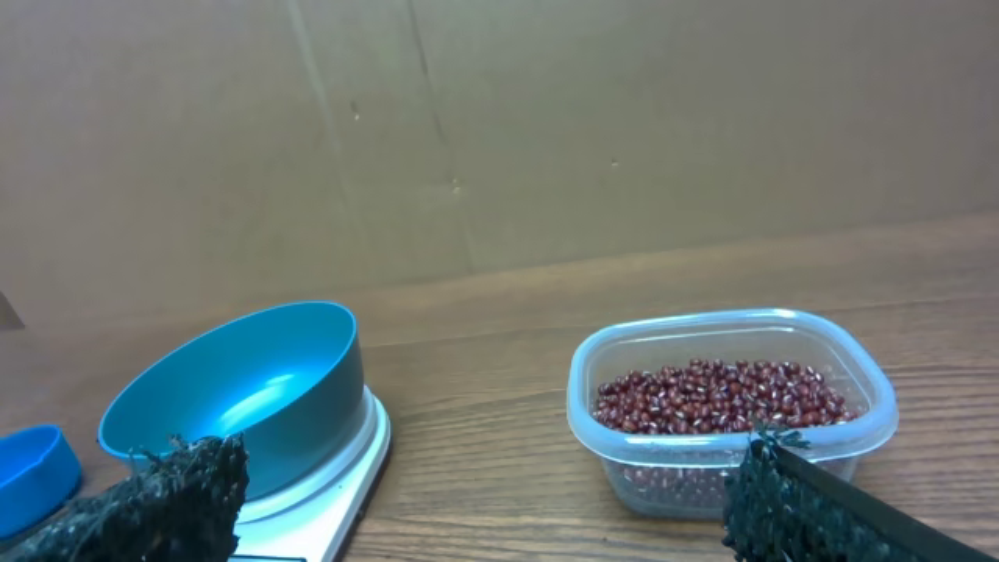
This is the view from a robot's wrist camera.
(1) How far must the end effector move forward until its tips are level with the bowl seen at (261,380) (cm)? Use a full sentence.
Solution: For the fingertips to be even with the bowl seen at (261,380), the arm must advance 27.2 cm.
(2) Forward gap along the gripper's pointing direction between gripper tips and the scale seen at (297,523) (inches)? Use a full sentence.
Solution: The forward distance from the fingertips along the tool axis to the scale seen at (297,523) is 5.8 in.
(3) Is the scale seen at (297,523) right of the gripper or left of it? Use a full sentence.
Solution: Relative to my fingers, the scale seen at (297,523) is on my left.
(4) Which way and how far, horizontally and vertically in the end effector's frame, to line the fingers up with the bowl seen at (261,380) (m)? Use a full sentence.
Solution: To line the gripper up with the bowl seen at (261,380) in its own frame, it should move 0.196 m to the left and 0.178 m down.
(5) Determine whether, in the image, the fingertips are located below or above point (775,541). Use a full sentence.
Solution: The fingertips appear above point (775,541) in the image.
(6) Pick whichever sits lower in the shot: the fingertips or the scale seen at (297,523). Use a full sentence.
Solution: The scale seen at (297,523) is lower in the shot.
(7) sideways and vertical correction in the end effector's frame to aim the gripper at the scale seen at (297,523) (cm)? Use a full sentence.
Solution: The alignment correction needed for the scale seen at (297,523) in the gripper frame is 12.3 cm to the left and 19.5 cm down.
